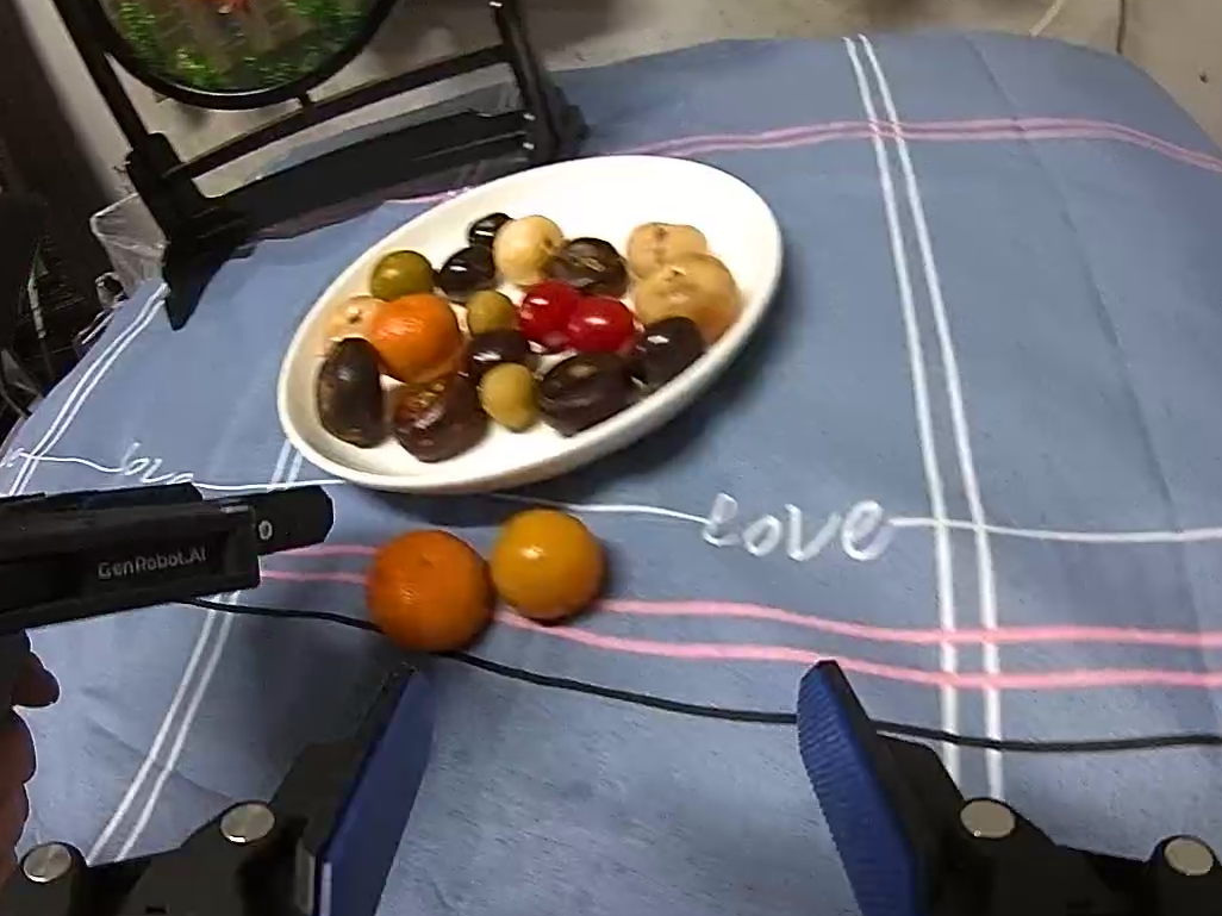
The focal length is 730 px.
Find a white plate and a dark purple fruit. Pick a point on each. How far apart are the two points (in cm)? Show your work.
White plate: at (612, 193), depth ~ 40.0 cm
Dark purple fruit: at (585, 387), depth ~ 28.6 cm
Difference across the image ~ 13.2 cm
Depth difference = 40.0 - 28.6 = 11.4 cm
Distance = sqrt(difference across the image**2 + depth difference**2) = sqrt(13.2**2 + 11.4**2) = 17.4 cm
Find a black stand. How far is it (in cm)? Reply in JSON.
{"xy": [540, 129], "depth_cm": 43.7}
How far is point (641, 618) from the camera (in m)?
0.24
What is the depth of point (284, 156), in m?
0.70
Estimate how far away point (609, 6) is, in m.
0.94
